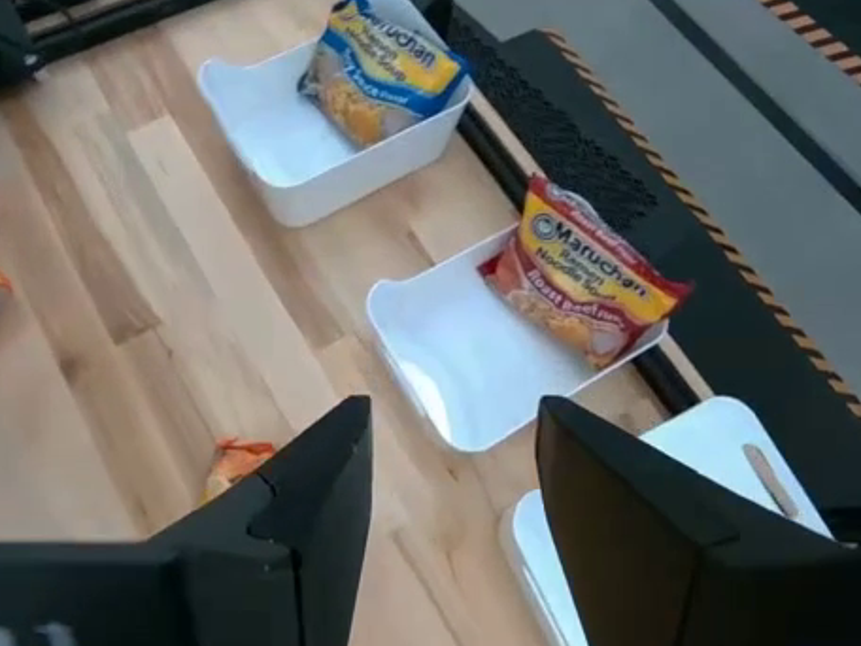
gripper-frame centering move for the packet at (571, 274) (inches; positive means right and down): (4.6, 2.8)
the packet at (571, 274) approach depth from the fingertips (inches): 13.4
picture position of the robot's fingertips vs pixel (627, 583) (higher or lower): higher
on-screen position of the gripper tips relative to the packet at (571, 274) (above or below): below
